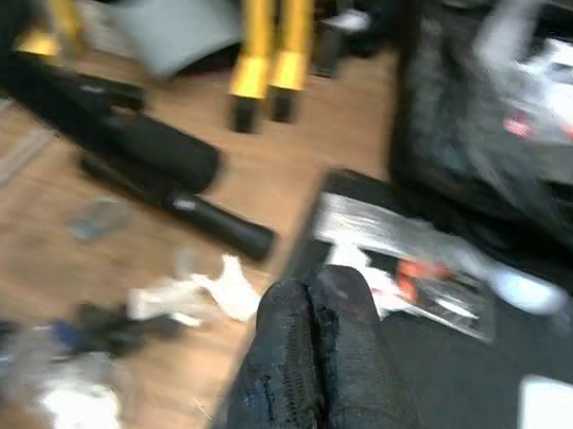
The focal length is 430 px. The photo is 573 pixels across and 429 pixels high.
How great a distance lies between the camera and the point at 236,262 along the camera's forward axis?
2.176 feet

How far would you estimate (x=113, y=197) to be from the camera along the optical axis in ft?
2.399

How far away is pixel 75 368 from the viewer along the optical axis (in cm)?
51.2

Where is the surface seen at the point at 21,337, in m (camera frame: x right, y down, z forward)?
(-0.342, 0.159, 0.553)

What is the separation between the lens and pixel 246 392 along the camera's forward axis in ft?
0.213

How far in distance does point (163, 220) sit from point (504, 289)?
0.542 metres

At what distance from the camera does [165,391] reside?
55.2 centimetres

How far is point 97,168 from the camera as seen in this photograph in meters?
0.733

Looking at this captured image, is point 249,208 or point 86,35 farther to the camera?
point 86,35

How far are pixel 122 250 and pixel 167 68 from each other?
1.222 ft

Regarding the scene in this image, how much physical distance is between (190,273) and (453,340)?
1.278ft

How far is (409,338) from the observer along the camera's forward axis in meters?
0.605

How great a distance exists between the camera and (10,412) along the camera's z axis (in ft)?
1.699

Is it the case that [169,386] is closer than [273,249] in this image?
Yes

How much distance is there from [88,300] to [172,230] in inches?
6.38

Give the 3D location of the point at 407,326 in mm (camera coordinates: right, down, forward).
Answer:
(174, 161, 615)

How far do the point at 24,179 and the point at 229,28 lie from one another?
48.6cm

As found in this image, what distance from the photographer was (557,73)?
0.649m

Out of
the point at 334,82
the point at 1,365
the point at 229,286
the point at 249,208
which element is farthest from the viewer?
the point at 334,82

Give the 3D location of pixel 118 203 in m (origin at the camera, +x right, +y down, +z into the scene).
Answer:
(-0.281, -0.018, 0.722)

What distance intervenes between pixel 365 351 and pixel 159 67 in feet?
2.823

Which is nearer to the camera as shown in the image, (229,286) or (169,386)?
(169,386)

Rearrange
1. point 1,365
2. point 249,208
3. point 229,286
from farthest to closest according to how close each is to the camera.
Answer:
point 249,208 > point 229,286 > point 1,365
